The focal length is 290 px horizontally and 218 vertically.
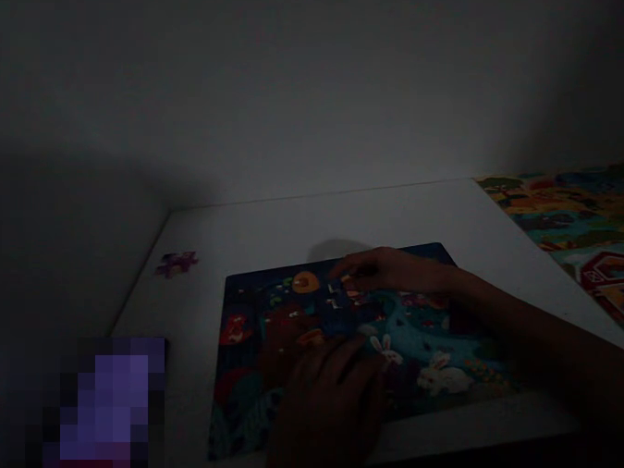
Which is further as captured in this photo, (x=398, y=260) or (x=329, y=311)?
(x=329, y=311)

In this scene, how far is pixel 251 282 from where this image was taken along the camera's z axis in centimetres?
41.0

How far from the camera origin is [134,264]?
0.481 meters

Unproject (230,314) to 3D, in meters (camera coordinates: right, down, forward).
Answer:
(-0.097, 0.131, 0.379)

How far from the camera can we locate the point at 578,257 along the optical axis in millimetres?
360

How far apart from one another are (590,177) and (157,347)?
2.542 ft

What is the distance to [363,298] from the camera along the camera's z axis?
0.362 metres

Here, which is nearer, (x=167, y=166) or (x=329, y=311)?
(x=329, y=311)

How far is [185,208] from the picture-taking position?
0.549 metres

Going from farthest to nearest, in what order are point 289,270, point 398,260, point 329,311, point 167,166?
point 167,166
point 289,270
point 329,311
point 398,260

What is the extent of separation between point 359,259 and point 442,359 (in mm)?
161

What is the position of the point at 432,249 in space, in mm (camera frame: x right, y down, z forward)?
(175, 29, 403)

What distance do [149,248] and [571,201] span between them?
709 millimetres

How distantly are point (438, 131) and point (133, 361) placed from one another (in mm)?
635

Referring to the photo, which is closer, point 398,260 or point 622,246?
point 398,260

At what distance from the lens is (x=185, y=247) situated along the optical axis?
483 mm

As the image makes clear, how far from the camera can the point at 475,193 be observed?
48.7 centimetres

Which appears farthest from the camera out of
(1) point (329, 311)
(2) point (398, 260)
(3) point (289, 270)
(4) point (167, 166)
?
(4) point (167, 166)

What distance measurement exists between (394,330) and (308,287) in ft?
0.415

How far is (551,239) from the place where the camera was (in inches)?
15.25

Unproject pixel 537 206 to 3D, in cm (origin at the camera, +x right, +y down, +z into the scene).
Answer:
(37.8, -5.9, 43.8)

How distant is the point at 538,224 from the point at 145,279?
598 millimetres

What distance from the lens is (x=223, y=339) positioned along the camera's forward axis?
1.175 feet
